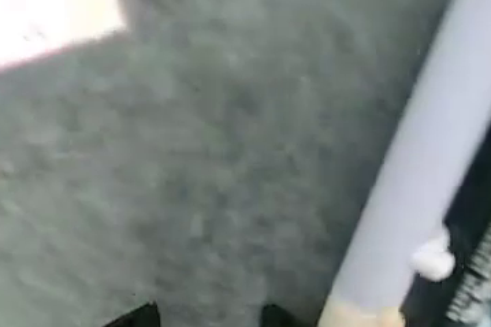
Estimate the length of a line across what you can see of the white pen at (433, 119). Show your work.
Actual size ≈ 1.2 cm
Endpoints: (405, 108), (481, 139)
Apparent size = √((481 − 405)² + (139 − 108)²) = 82 px
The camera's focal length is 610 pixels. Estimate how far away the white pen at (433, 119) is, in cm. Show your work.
Distance = focal length × actual size / apparent size = 610 × 1.2 / 82 = 8.9 cm
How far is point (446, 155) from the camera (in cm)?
9.5
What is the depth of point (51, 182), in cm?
11.2
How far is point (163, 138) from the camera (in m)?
0.107
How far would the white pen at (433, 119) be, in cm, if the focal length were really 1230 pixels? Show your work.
Distance = focal length × actual size / apparent size = 1230 × 1.2 / 82 = 18.0 cm
